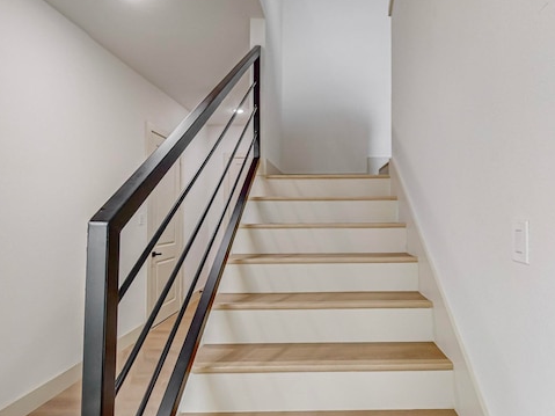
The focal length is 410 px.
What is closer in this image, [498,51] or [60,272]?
[498,51]

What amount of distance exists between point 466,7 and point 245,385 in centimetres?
147

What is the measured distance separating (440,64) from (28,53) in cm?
220

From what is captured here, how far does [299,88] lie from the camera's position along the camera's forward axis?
170 inches

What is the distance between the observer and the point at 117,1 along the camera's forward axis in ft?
8.06

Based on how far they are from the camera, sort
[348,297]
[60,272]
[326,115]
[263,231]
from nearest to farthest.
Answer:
[348,297], [263,231], [60,272], [326,115]

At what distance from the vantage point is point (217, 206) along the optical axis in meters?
5.36

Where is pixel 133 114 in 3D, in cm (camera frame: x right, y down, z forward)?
(-125, -82, 368)

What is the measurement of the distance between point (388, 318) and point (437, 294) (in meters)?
0.23

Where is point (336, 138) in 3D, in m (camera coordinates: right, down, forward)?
(0.63, -0.73, 4.28)

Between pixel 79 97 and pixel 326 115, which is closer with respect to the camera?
pixel 79 97

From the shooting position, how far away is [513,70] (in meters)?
0.94

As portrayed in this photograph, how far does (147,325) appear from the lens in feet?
3.38

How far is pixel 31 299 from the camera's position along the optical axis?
2401 millimetres

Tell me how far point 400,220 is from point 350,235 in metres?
0.34

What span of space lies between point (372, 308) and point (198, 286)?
4155 millimetres

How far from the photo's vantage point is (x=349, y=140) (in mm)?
4270

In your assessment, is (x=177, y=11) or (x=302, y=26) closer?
(x=177, y=11)

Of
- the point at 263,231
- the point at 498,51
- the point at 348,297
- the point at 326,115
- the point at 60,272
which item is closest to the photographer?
the point at 498,51

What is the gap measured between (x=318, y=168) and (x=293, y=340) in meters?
2.80

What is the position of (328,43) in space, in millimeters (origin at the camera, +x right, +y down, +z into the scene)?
(546, -1737, 4288)

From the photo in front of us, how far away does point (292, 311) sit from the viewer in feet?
5.58

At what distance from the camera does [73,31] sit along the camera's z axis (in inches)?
109
